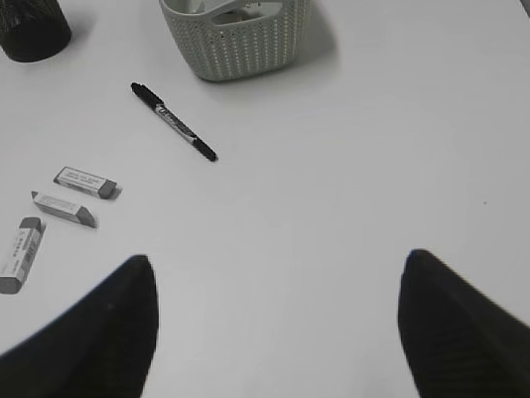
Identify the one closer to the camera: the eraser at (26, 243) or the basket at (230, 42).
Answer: The eraser
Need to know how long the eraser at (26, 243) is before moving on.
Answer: About 2.6 inches
